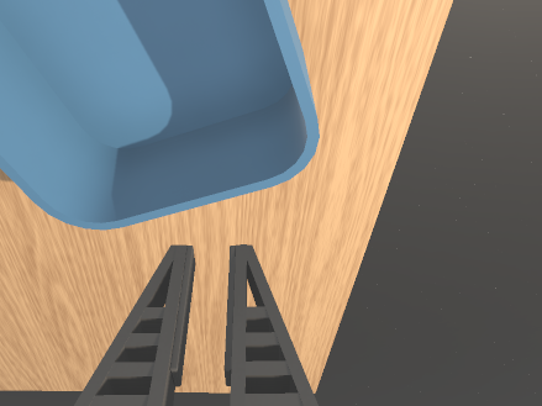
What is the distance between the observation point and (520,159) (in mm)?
1364

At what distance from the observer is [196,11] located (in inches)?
9.47

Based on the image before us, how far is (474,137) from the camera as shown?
1.30m

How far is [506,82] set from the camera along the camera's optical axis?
3.835 ft

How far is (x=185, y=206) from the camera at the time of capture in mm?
249

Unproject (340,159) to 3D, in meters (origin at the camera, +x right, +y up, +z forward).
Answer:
(0.051, 0.032, 0.325)

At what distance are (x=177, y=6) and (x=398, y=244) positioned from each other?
4.952ft

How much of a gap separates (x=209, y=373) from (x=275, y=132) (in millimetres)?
399

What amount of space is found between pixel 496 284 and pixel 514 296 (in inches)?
5.45

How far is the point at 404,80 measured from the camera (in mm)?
281

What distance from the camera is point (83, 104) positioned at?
0.918 ft

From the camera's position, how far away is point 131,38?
0.821ft

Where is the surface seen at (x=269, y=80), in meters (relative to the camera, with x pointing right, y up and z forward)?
(-0.001, 0.078, 0.273)

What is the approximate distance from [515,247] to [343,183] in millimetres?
1583
